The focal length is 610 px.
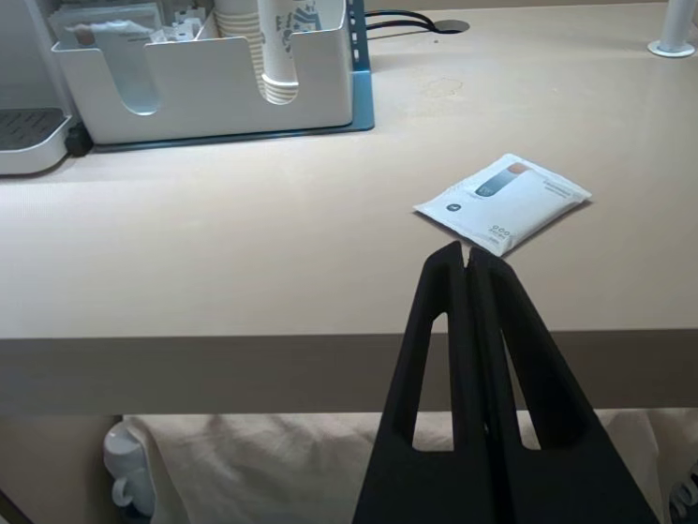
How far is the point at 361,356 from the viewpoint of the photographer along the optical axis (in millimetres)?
446

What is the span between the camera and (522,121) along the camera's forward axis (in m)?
0.658

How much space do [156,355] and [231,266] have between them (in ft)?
0.301

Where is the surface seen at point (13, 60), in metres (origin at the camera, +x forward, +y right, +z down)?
(0.698, -0.354, -0.213)

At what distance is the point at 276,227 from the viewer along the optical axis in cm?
54.9

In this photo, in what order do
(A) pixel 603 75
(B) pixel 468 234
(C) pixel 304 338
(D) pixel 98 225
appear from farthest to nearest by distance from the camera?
(A) pixel 603 75 → (D) pixel 98 225 → (B) pixel 468 234 → (C) pixel 304 338

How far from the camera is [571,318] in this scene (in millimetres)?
423

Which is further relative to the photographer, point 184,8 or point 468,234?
point 184,8

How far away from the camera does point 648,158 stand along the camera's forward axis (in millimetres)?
576

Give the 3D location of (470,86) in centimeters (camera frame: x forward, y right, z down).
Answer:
(74.0, 14.8, -21.2)

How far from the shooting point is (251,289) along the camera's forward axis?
0.489 metres

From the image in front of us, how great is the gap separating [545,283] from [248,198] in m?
0.289

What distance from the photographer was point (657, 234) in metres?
0.486

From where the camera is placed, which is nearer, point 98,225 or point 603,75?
point 98,225

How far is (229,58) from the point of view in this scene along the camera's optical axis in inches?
24.90

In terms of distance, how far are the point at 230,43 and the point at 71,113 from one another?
0.664 feet

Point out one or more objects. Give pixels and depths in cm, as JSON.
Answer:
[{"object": "white sachet", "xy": [504, 202], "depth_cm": 53.4}, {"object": "beige table", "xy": [186, 257], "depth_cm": 52.9}]

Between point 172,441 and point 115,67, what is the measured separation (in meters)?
0.445
